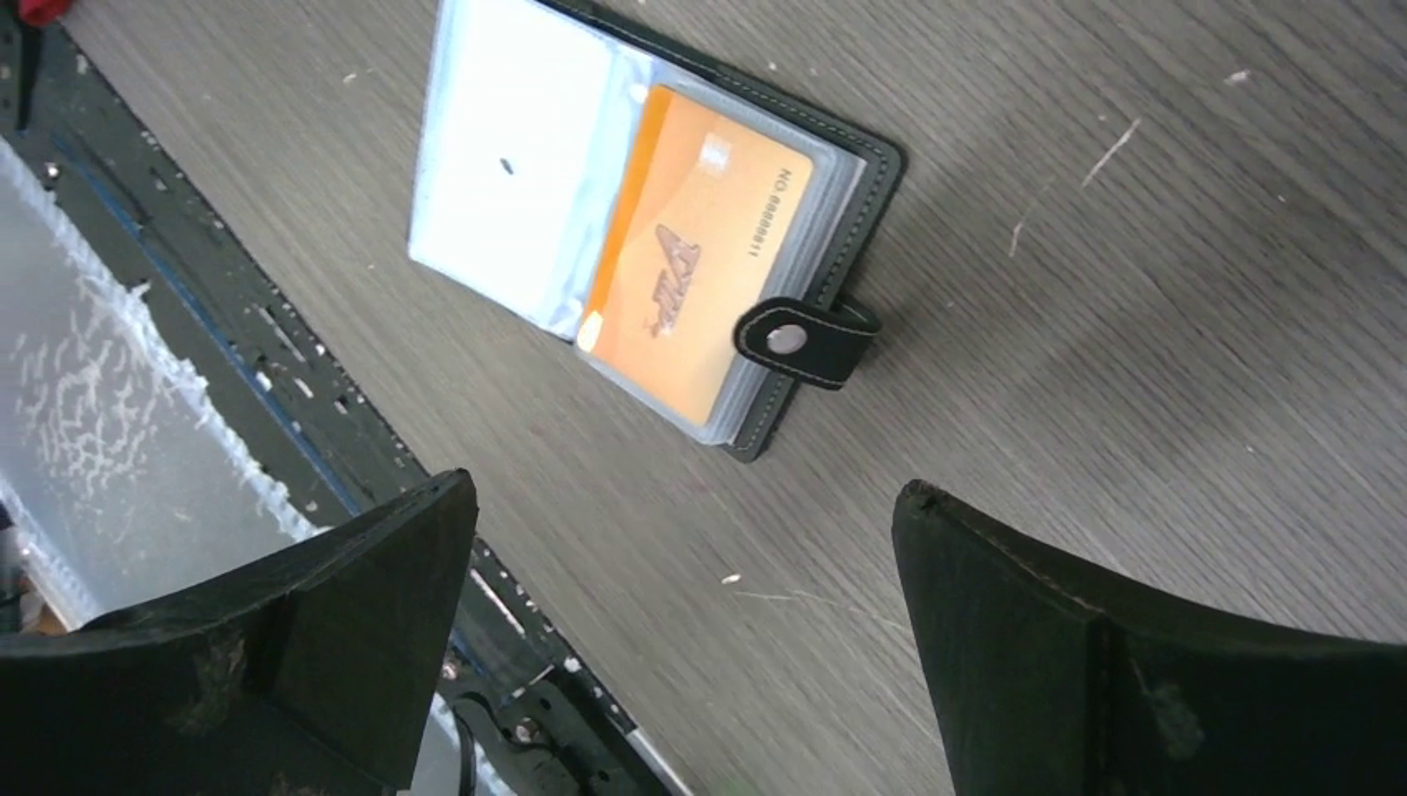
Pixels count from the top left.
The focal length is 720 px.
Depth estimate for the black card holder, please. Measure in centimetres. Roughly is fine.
18
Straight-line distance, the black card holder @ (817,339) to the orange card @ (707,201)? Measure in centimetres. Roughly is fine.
5
